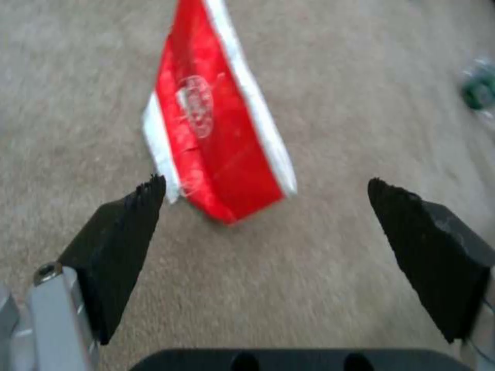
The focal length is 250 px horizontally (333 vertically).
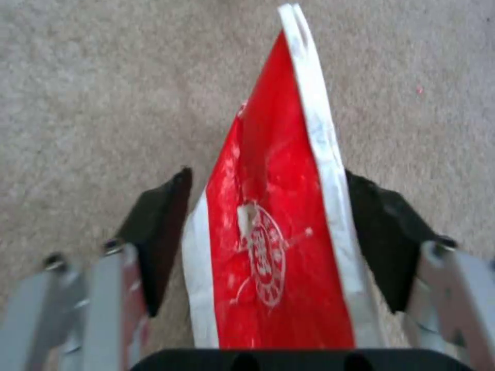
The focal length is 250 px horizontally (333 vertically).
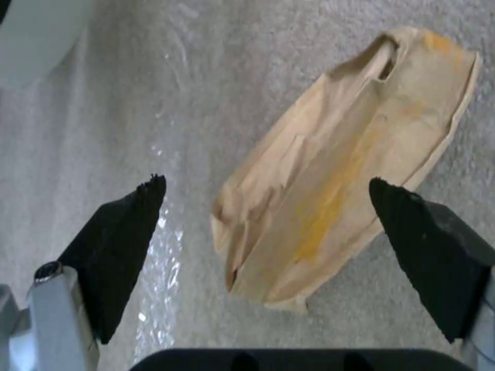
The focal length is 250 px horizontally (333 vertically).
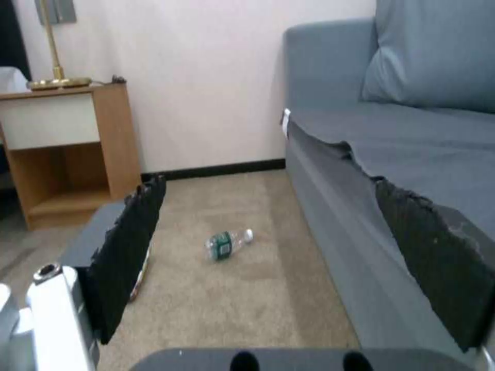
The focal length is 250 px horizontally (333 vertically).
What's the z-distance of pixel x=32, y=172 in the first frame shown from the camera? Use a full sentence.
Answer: Seen from the camera, pixel x=32, y=172 in the first frame shown lies at a depth of 19.5 cm.
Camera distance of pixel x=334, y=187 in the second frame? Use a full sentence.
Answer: The camera is separated from pixel x=334, y=187 in the second frame by 11.8 cm.
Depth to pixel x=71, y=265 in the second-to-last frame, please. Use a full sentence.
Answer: The distance from the camera to pixel x=71, y=265 in the second-to-last frame comes out to 6.8 cm.
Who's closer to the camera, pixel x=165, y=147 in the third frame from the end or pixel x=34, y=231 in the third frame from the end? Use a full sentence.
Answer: From the camera's viewpoint, the closer of pixel x=165, y=147 in the third frame from the end and pixel x=34, y=231 in the third frame from the end is pixel x=34, y=231 in the third frame from the end.
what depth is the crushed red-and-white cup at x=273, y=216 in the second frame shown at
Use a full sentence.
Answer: In camera coordinates, the crushed red-and-white cup at x=273, y=216 in the second frame shown has a depth of 13.2 cm.
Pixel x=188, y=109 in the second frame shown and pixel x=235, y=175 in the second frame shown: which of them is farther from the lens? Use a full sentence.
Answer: Comparing pixel x=235, y=175 in the second frame shown and pixel x=188, y=109 in the second frame shown, the more distant object is pixel x=188, y=109 in the second frame shown.
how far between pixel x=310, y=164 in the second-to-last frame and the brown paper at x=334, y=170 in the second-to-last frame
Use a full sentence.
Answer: The distance of pixel x=310, y=164 in the second-to-last frame from the brown paper at x=334, y=170 in the second-to-last frame is about 1.9 cm.
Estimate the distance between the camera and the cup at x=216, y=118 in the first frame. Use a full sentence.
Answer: The cup at x=216, y=118 in the first frame lies at roughly 21.0 cm from the camera.
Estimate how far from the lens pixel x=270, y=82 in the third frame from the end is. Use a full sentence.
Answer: Pixel x=270, y=82 in the third frame from the end is at a depth of 14.1 cm.
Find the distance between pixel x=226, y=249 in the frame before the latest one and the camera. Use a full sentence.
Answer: Pixel x=226, y=249 in the frame before the latest one has a depth from the camera of 16.9 cm.
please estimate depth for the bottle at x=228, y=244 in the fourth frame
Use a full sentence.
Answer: The camera sees the bottle at x=228, y=244 in the fourth frame at a depth of 84.4 cm.
